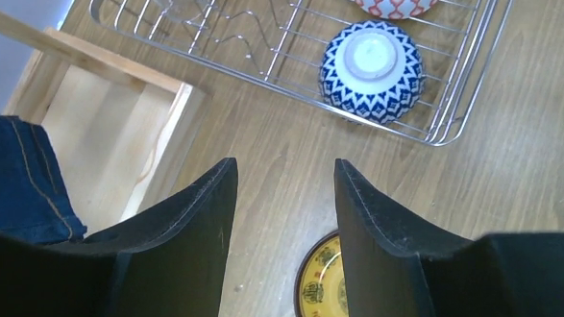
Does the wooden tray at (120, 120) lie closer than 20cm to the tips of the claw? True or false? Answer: false
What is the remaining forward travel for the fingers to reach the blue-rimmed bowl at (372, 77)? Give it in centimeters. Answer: 18.2cm
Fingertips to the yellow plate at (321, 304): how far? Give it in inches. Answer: 12.3in
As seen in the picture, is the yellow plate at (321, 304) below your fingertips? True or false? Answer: true
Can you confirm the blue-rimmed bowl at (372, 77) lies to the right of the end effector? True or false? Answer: true
